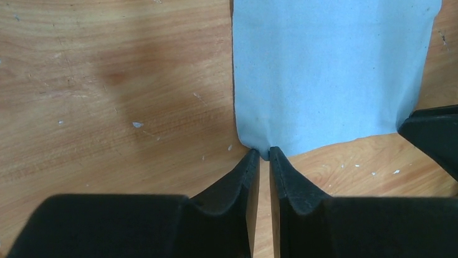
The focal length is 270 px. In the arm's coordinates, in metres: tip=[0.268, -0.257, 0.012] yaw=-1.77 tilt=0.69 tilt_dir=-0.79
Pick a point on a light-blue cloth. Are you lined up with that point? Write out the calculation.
Light-blue cloth: at (333, 20)
Where the gripper would land if it went straight down: (259, 148)
Offset right in the image ≈ 0.040 m
Offset up in the image ≈ 0.069 m
Image right, in the arm's axes = (cos(yaw), sin(yaw)) = (cos(-1.77), sin(-1.77)) = (-0.198, -0.980)
Image up, in the arm's axes = (-sin(yaw), cos(yaw)) = (0.980, -0.198)
Move = offset right × image right + offset up × image up = 0.040 × (-0.198, -0.980) + 0.069 × (0.980, -0.198) = (0.060, -0.053) m
New position = tip + move = (0.268, -0.257) + (0.060, -0.053) = (0.328, -0.310) m
Length of the move = √(0.060² + (-0.053)²) = 0.080 m
Lined up (within 0.02 m)? 0.080 ≥ 0.02, so no
